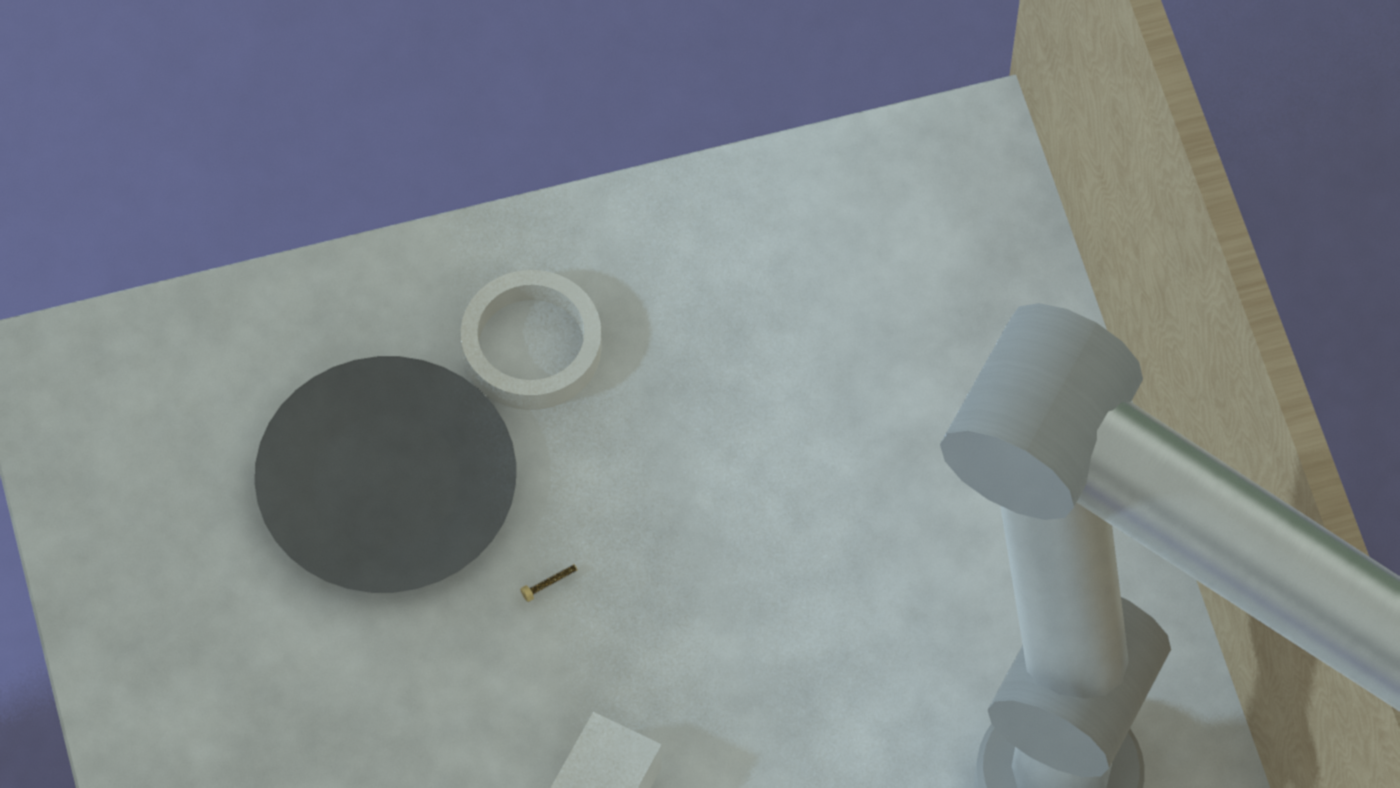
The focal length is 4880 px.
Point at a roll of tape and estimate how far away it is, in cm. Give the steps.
Position in the image: (523, 291)
Edge pixels: (461, 340), (600, 340)
Size in pixels = 600 − 461 = 139 px
Actual size ≈ 9.9 cm
Depth = focal length × actual size / size in pixels = 4880 × 9.9 / 139 = 347.6 cm
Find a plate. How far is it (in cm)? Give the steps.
Position in the image: (385, 474)
Edge pixels: (255, 474), (515, 474)
Size in pixels = 515 − 255 = 260 px
Actual size ≈ 18.2 cm
Depth = focal length × actual size / size in pixels = 4880 × 18.2 / 260 = 341.6 cm
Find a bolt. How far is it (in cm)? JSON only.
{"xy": [546, 583], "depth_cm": 339.6}
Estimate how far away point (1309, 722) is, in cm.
318.6
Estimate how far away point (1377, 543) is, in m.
4.359
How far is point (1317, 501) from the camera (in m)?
3.031
